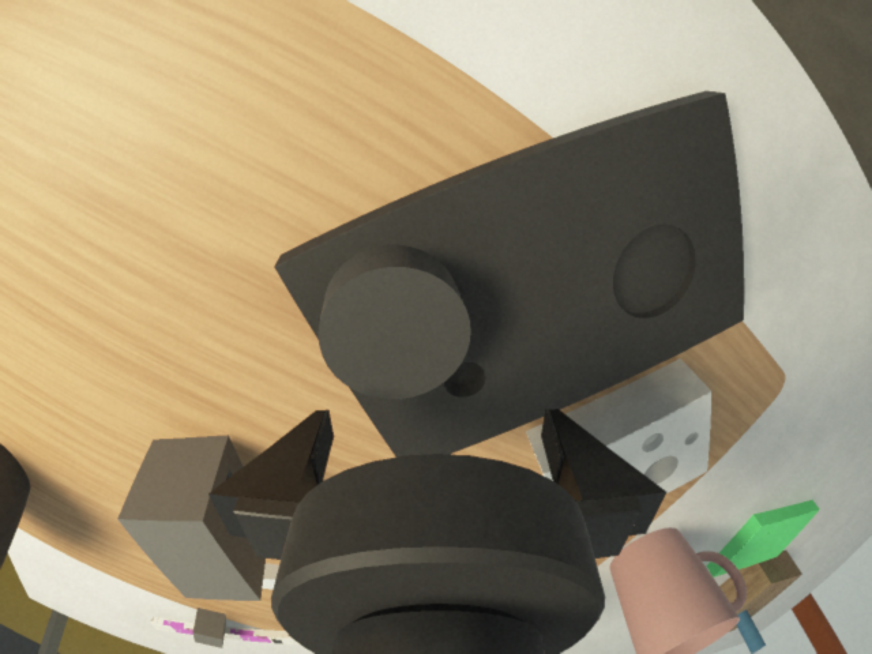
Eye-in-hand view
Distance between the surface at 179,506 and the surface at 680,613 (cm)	33 cm
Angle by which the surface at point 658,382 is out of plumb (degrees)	0°
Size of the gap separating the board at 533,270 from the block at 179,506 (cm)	8 cm
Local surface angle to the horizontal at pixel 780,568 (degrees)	90°
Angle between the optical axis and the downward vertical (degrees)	30°
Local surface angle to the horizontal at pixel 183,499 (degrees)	90°
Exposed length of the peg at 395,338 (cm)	2 cm
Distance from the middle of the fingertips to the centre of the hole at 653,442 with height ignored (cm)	13 cm
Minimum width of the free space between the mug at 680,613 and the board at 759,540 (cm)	7 cm
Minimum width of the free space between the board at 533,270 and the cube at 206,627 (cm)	27 cm
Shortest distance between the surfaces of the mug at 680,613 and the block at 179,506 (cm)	27 cm
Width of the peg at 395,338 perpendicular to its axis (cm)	5 cm
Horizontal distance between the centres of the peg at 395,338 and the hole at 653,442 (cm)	15 cm
